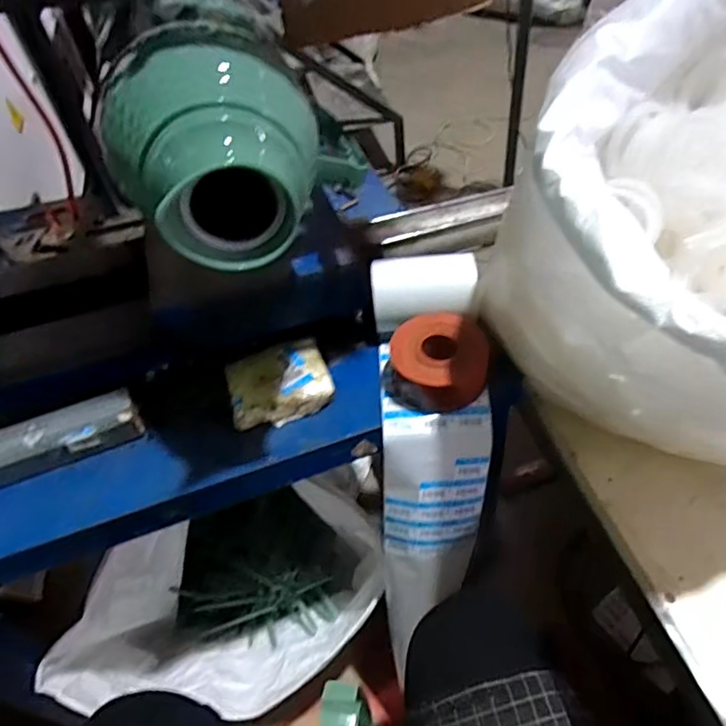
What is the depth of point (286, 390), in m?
0.566
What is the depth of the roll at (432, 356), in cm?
58.8
